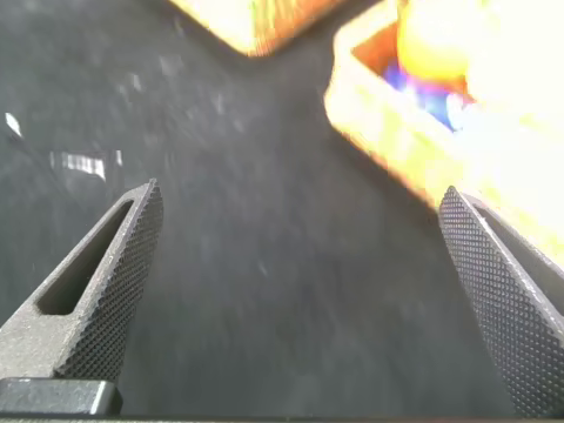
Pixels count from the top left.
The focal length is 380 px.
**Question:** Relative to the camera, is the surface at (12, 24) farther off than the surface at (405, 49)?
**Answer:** yep

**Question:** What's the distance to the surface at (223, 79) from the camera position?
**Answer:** 38.9cm

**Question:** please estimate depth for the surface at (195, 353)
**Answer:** 26.7cm

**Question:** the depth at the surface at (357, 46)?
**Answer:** 32.9cm

